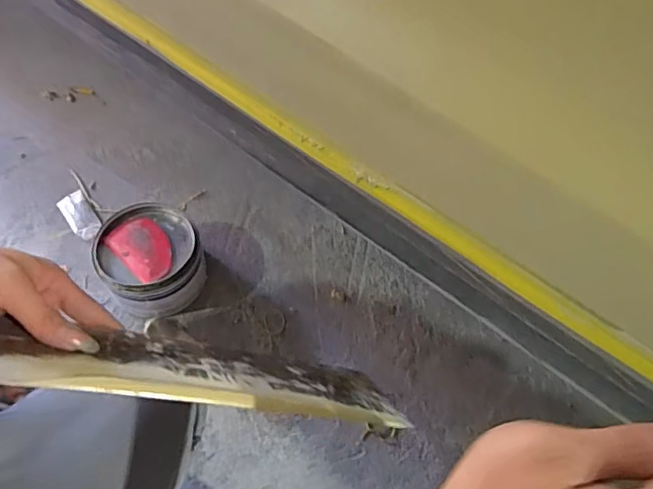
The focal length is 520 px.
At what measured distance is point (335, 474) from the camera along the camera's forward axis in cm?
72.0

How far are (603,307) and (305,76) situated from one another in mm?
221

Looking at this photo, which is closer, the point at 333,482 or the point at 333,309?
the point at 333,482

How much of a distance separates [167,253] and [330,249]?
27.7 centimetres

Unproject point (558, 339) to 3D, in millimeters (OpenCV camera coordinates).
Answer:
(165, 68, 375)

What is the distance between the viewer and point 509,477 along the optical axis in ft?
0.786

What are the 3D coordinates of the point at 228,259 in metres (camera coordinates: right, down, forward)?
(-0.163, 0.025, 0.862)

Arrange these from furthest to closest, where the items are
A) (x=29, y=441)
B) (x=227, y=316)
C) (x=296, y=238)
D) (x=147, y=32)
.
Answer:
(x=296, y=238), (x=227, y=316), (x=29, y=441), (x=147, y=32)

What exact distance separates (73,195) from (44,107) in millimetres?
220

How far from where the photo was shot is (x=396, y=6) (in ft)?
0.806

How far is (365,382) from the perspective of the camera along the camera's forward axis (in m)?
0.486

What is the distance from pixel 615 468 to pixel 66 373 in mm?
297

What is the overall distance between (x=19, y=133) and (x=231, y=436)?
67.5cm

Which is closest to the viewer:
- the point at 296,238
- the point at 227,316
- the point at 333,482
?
the point at 333,482

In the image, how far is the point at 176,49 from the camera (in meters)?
0.386

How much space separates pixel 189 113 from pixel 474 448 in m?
0.865

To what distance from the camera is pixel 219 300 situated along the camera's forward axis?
822mm

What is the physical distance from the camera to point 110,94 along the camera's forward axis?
1.002 m

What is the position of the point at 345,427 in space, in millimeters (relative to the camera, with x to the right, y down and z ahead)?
(27, 265, 750)

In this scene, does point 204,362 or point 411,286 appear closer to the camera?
point 204,362

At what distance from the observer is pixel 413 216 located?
358 mm

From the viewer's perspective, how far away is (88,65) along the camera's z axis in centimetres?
101.4
